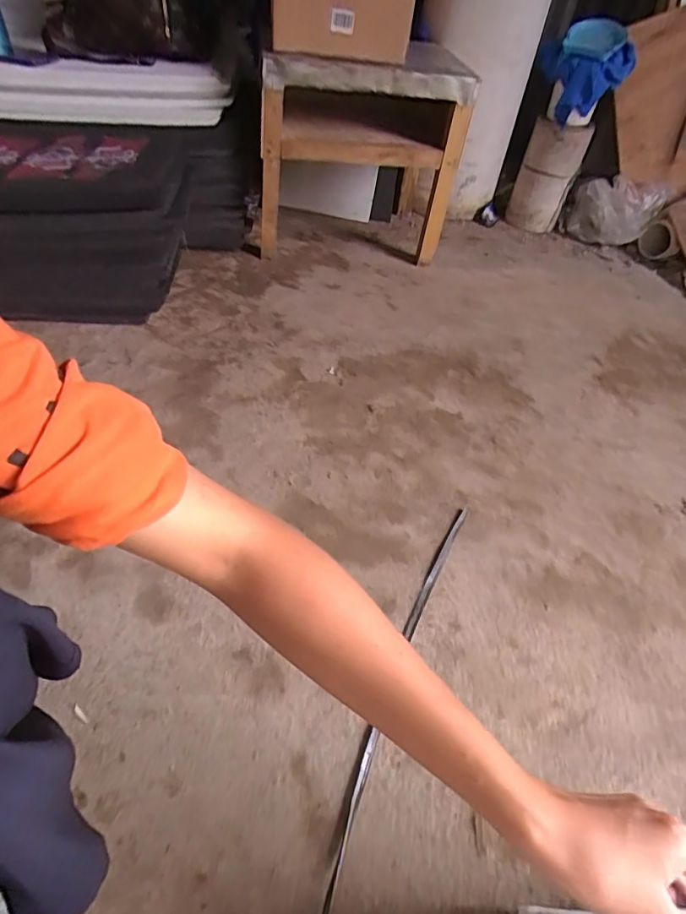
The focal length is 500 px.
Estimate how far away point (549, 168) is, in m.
1.292
